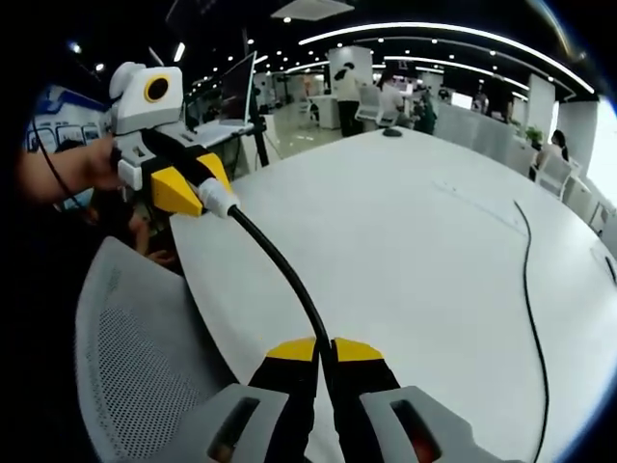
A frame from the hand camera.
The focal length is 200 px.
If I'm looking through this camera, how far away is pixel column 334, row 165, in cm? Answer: 58.0 cm
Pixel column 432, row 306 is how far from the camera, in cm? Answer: 23.1 cm
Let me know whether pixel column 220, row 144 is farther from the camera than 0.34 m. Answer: Yes
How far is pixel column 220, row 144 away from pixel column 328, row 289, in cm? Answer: 49.4 cm
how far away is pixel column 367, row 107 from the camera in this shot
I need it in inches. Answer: 96.7 in
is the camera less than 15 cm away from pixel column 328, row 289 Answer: No
